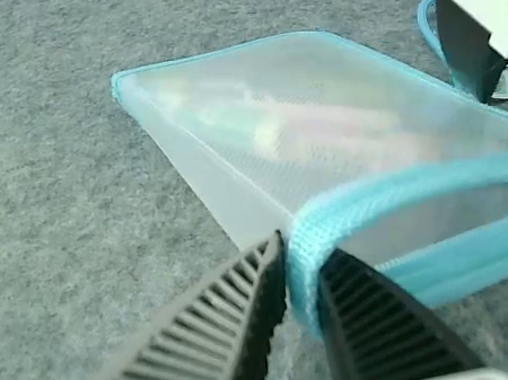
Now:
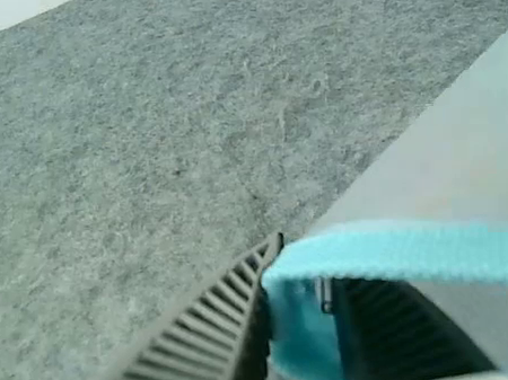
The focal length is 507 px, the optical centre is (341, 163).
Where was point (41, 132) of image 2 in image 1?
[106, 84]
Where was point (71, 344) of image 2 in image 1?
[114, 295]
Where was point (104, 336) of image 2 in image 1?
[147, 293]
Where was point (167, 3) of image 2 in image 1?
out of view
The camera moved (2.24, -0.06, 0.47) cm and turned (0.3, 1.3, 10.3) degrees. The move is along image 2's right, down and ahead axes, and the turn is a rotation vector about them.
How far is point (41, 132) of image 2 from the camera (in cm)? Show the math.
In image 1: (106, 84)
Lens distortion: small
Without the rotation = (106, 84) rotated by (-0.3, -1.3, -10.3) degrees = (82, 131)
Shift in x = 82 - 41 = 41 px
Pixels from centre = 82 - 341 = -259 px
Depth = (focal length × move right - pixels from centre × move ahead) / shift = (507 × 2.24 - (-259) × 0.47) / 41 = (1135.68 - (-121.73)) / 41 = 1257.41 / 41 = 30.7 cm
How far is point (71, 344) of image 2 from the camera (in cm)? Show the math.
In image 1: (114, 295)
Lens distortion: small
Without the rotation = (114, 295) rotated by (-0.3, -1.3, -10.3) degrees = (128, 339)
Shift in x = 128 - 71 = 57 px
Pixels from centre = 128 - 341 = -213 px
Depth = (focal length × move right - pixels from centre × move ahead) / shift = (507 × 2.24 - (-213) × 0.47) / 57 = (1135.68 - (-100.11)) / 57 = 1235.79 / 57 = 21.7 cm
